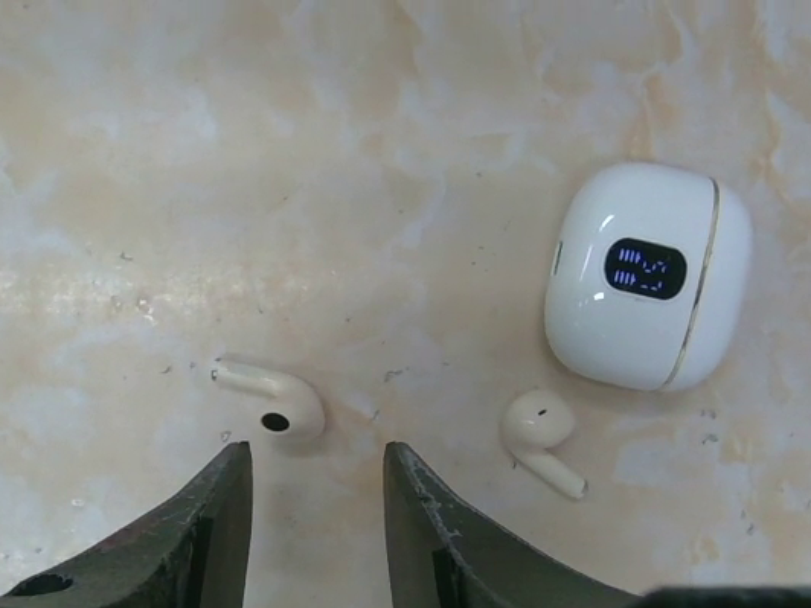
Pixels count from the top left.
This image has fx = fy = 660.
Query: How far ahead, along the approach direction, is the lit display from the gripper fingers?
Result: 33 millimetres
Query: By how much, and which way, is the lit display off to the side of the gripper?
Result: 76 millimetres to the right
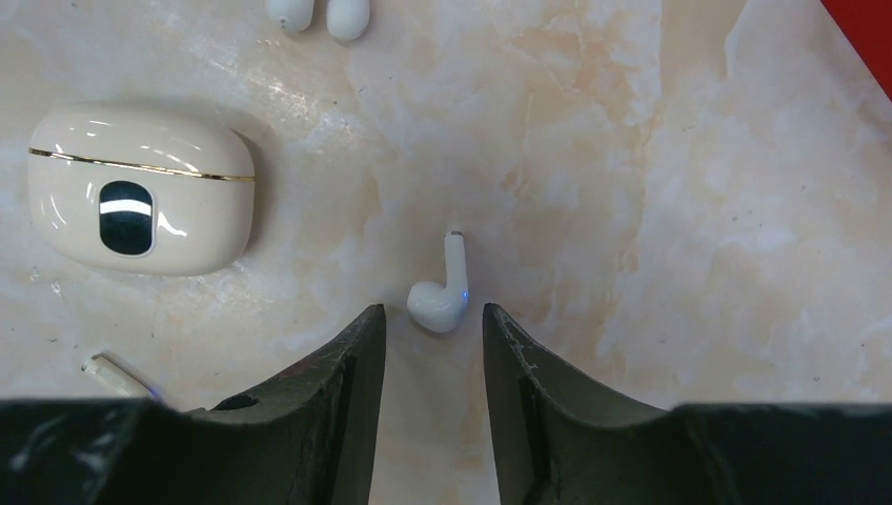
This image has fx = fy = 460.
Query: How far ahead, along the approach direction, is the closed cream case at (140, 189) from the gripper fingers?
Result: 5 millimetres
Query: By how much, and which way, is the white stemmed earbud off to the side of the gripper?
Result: 3 millimetres to the right
